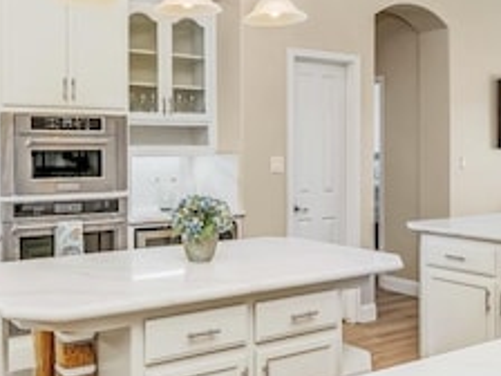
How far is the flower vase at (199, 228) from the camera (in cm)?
246.5
